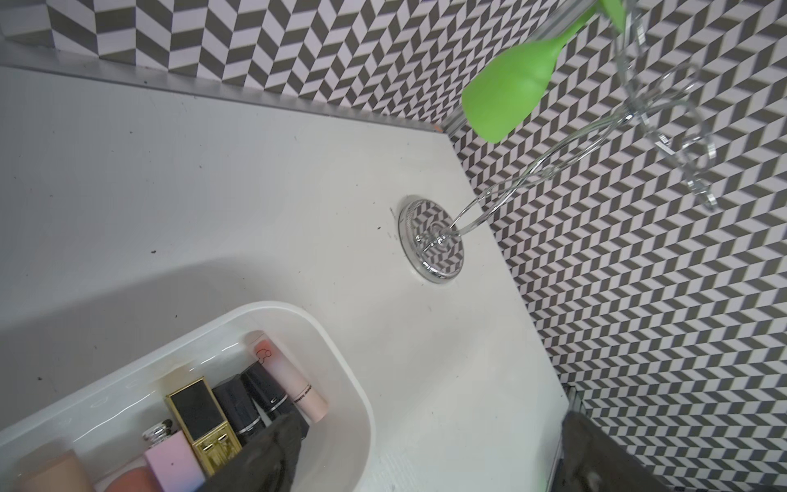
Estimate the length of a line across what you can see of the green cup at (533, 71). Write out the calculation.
Actual size ≈ 5.9 cm
Edge pixels: (510, 48), (547, 85)
Apparent size = √((547 - 510)² + (85 - 48)²) = 52 px
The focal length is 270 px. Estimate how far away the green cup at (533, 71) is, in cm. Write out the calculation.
Depth = focal length · actual size / apparent size = 270 · 5.9 / 52 = 30.6 cm
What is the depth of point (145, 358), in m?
0.17
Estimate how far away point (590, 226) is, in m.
0.62
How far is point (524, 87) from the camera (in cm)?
32.4
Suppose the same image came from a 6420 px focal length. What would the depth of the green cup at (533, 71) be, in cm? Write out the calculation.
Depth = focal length · actual size / apparent size = 6420 · 5.9 / 52 = 728.4 cm
